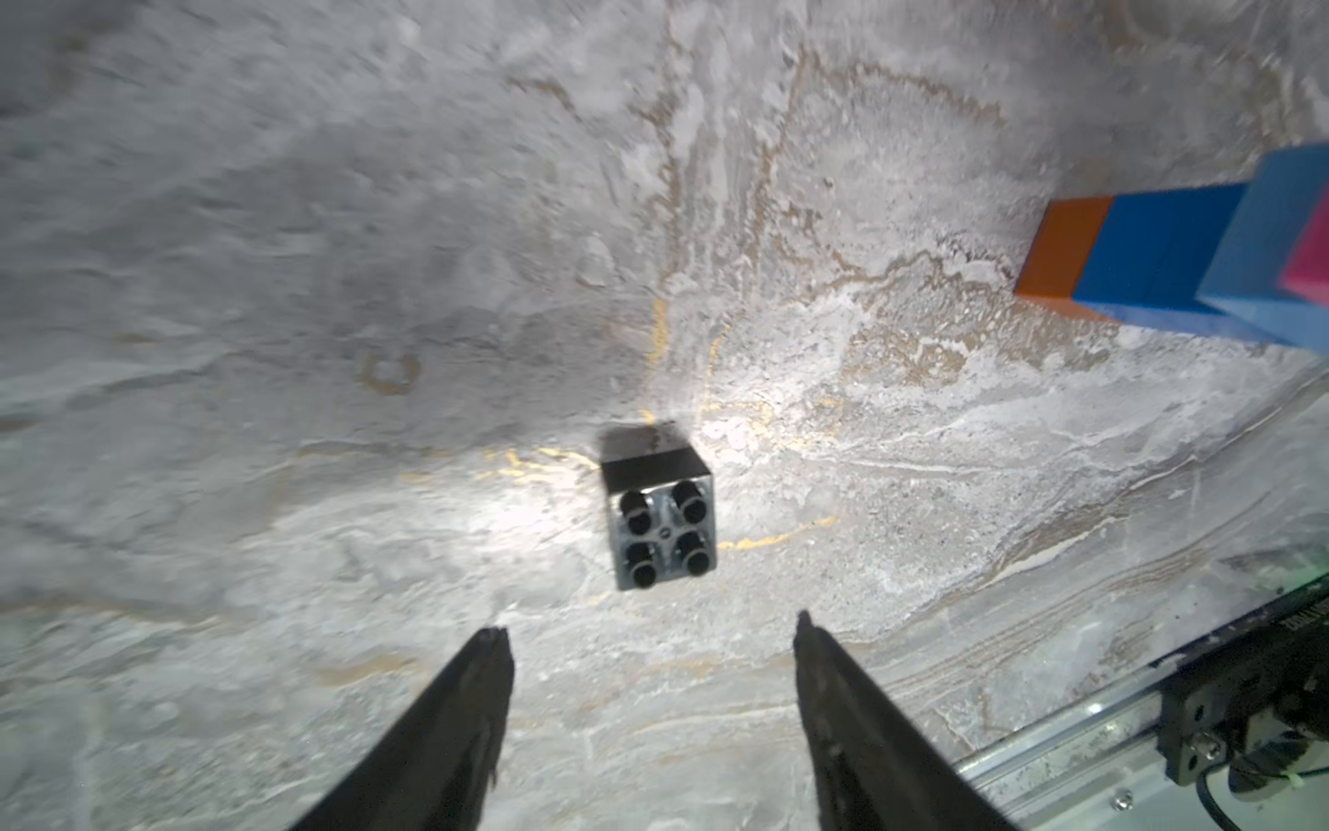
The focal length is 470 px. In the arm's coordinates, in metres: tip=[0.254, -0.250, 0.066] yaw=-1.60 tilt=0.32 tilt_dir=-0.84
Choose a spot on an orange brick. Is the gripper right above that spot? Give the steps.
Orange brick: at (1073, 217)
Where the gripper would land: (622, 546)
Offset right in the picture: about 0.148 m
Offset up in the picture: about 0.086 m
Picture right, in the arm's axes = (cos(yaw), sin(yaw)) = (cos(-1.60), sin(-1.60)) = (-0.029, -1.000)
Picture up, in the arm's axes = (-sin(yaw), cos(yaw)) = (1.000, -0.029)
Move = offset right * picture right + offset up * picture up = 0.148 * (-0.029, -1.000) + 0.086 * (1.000, -0.029) = (0.082, -0.150) m
New position = tip + move = (0.254, -0.250) + (0.082, -0.150) = (0.336, -0.400) m
Length of the move = sqrt(0.082^2 + (-0.150)^2) = 0.171 m
Lined up (within 0.02 m)? 0.171 >= 0.02, so no
